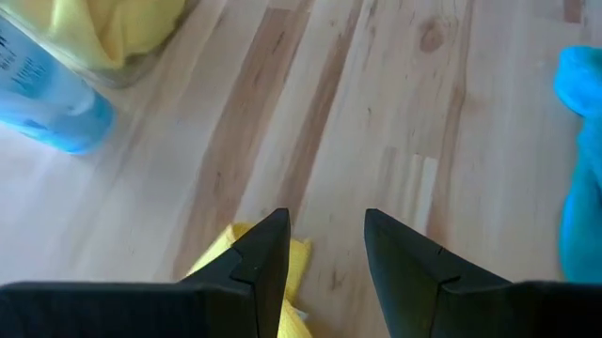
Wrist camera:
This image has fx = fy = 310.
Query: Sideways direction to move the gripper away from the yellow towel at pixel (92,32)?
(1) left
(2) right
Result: 2
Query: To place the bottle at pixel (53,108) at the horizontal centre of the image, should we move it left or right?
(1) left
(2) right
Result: 2
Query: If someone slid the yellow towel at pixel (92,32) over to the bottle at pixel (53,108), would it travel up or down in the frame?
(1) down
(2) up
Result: 1
